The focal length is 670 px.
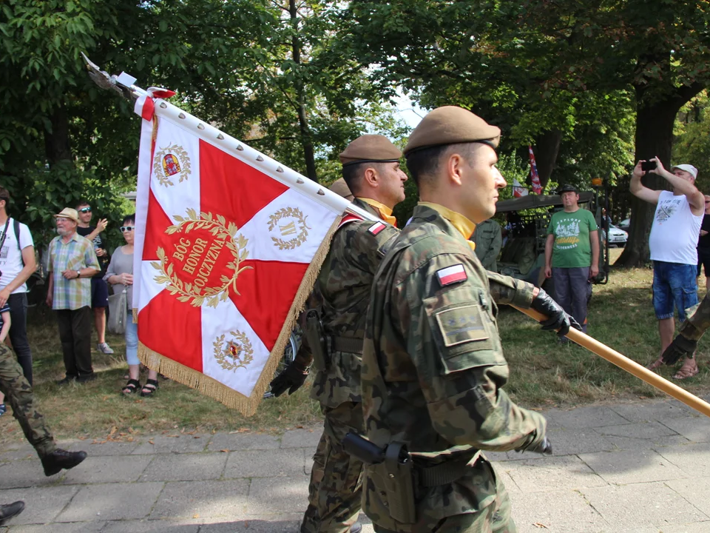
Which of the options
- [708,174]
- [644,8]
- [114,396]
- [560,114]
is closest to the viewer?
[114,396]

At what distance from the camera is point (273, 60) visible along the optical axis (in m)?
11.1

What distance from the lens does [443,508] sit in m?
1.91

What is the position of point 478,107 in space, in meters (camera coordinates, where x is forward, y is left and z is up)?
(19.15, -3.53, 4.52)

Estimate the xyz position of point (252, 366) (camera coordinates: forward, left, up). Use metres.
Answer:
(3.33, 0.51, -0.49)

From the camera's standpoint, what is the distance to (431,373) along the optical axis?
1755 millimetres

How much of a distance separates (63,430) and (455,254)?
489 cm

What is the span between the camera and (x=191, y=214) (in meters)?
3.44

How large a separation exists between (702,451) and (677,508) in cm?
100

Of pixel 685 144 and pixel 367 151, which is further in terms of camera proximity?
pixel 685 144

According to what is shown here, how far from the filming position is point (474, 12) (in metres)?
11.9

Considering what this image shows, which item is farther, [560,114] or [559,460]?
[560,114]

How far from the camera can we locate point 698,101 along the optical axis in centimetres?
2700

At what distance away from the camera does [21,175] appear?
9.03 m

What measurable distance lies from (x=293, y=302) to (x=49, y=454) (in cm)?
225

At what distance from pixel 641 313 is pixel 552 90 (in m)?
4.13

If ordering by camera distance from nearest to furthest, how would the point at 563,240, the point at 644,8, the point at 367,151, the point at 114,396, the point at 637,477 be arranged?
1. the point at 367,151
2. the point at 637,477
3. the point at 114,396
4. the point at 563,240
5. the point at 644,8

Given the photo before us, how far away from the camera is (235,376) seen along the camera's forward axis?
3.35 meters

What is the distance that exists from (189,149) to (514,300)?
72.7 inches

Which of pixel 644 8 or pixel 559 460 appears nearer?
pixel 559 460

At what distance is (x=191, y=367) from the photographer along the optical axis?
3419 millimetres

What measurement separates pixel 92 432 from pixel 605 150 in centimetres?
2385

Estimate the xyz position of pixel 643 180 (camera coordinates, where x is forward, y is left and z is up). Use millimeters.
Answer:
(15417, -6608, 1960)
